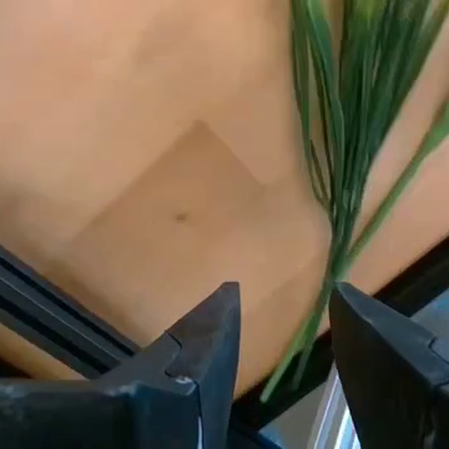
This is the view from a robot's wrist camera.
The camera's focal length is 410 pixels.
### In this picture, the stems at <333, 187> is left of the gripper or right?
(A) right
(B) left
A

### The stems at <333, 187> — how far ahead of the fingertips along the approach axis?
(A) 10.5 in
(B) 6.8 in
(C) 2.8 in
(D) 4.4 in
D

